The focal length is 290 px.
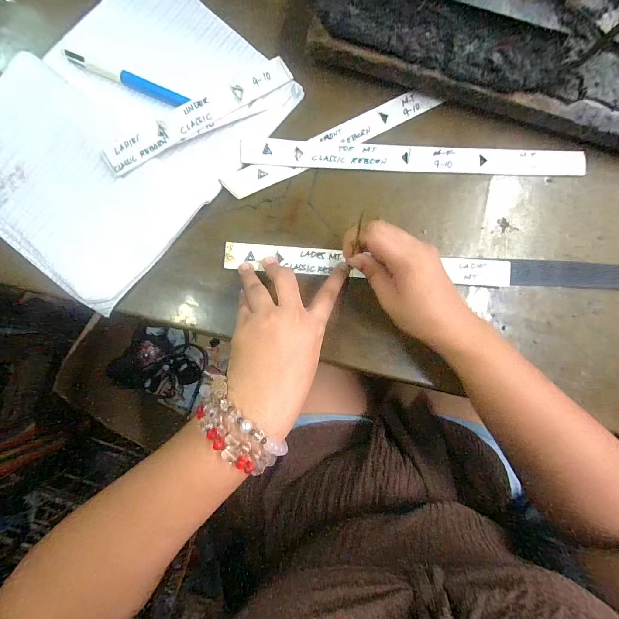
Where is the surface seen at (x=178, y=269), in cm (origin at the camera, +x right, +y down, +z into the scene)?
(-12.6, -3.8, 28.0)

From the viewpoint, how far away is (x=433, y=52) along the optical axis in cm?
26.0

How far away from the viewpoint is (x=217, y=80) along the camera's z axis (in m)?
0.275

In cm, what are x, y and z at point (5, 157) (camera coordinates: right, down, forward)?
(-28.1, -14.0, 26.8)

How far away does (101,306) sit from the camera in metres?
0.271

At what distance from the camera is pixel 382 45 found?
10.05 inches

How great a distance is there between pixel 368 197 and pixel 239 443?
0.246 m

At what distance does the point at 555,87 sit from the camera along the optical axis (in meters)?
0.263

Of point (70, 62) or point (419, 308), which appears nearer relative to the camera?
point (419, 308)

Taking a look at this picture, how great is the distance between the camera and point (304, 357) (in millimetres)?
213

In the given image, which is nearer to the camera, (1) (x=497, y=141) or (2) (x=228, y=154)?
(2) (x=228, y=154)

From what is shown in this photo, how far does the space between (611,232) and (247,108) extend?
1.288 ft

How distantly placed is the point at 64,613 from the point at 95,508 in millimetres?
61

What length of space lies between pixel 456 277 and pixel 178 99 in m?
0.314

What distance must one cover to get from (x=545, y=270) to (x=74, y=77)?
486mm

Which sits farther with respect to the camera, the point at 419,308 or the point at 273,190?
the point at 273,190

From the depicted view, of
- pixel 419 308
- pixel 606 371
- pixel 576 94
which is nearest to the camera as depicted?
pixel 419 308

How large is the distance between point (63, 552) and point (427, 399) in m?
0.403

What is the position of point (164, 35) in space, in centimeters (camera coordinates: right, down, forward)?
(-13.9, -26.4, 28.0)

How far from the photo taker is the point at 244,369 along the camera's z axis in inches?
7.76

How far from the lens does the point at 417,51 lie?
0.258m

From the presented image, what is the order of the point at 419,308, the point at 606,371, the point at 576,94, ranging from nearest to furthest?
the point at 419,308 < the point at 576,94 < the point at 606,371

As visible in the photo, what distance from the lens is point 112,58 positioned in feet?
0.890
